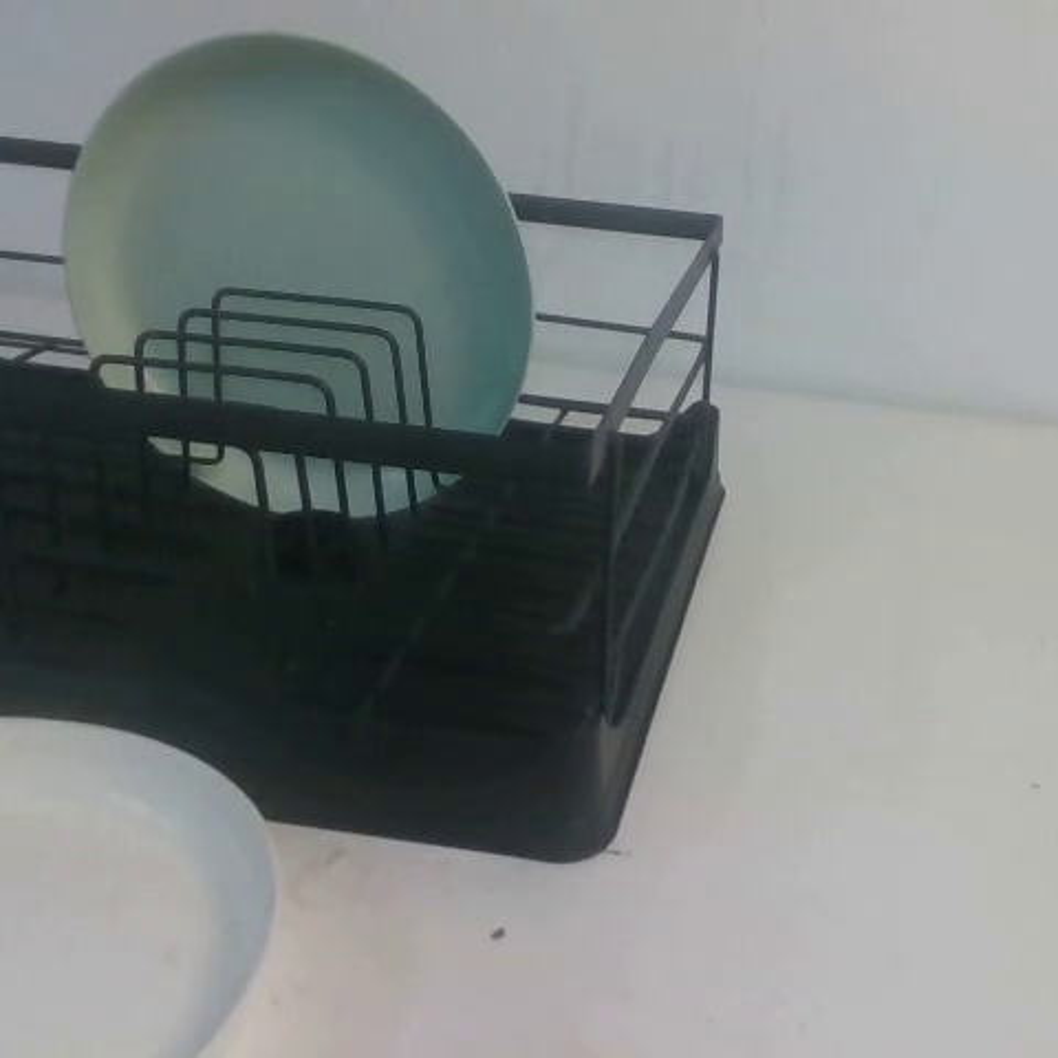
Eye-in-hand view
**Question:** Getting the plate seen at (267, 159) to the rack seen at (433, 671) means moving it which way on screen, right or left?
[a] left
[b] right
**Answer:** b

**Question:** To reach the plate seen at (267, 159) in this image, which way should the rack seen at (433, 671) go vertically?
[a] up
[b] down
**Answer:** a

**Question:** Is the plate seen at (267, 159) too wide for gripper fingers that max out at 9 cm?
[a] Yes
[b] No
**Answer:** a

